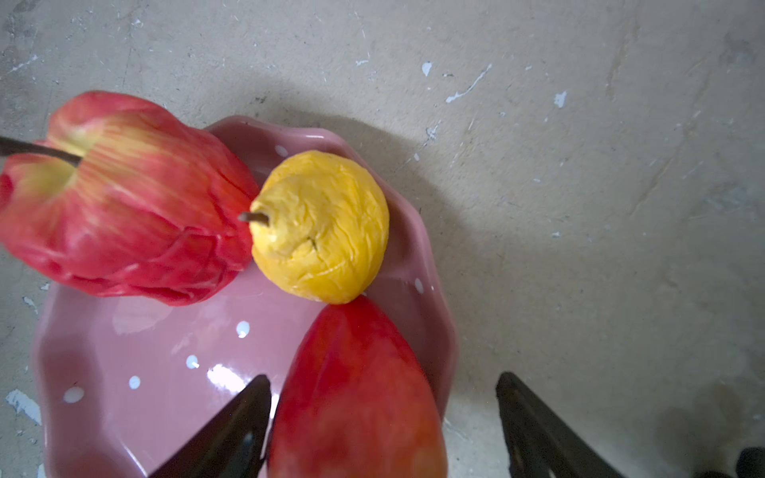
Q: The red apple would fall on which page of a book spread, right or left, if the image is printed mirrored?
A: right
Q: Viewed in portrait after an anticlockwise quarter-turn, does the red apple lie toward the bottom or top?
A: bottom
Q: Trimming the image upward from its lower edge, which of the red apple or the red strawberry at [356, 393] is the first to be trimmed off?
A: the red strawberry
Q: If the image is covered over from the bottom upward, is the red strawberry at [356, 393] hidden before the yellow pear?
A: yes
